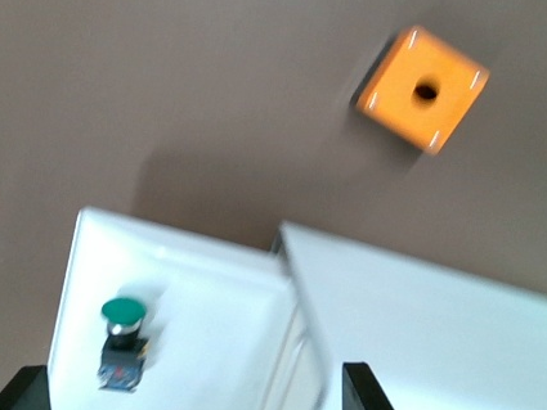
**Question:** Estimate depth: point (x=85, y=149).
**Answer:** 483 millimeters.

**Question:** Estimate depth: point (x=277, y=66).
**Answer:** 473 millimeters.

**Question:** Estimate depth: point (x=61, y=379).
**Answer:** 452 millimeters.

**Question:** Estimate depth: point (x=112, y=113).
**Answer:** 476 millimeters.

**Question:** Estimate depth: point (x=93, y=289).
**Answer:** 428 millimeters.

**Question:** Estimate depth: point (x=292, y=112).
**Answer:** 486 millimeters.

**Question:** Estimate the distance from the camera to point (x=233, y=145).
**Answer:** 491 millimeters.

